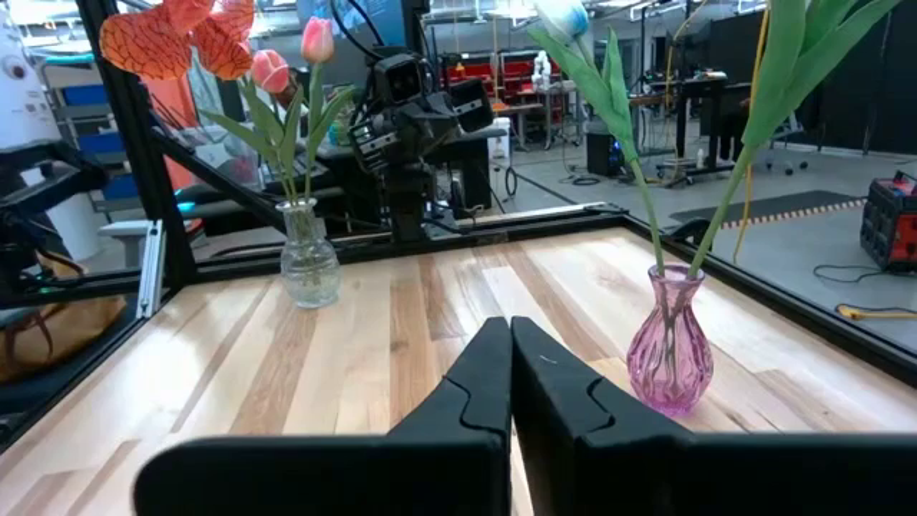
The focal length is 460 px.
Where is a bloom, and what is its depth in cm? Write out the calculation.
Pixel: (268, 65)
Edge pixels: (270, 50), (270, 92)
Span in pixels = 92 - 50 = 42 px
Actual span ≈ 3.7 cm
Depth = focal length × actual span / span in pixels = 460 × 3.7 / 42 = 40.5 cm
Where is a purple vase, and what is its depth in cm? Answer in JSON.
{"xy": [669, 359], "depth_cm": 33.4}
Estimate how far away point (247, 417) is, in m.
0.396
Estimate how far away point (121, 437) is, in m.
0.385
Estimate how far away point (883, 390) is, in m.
0.355
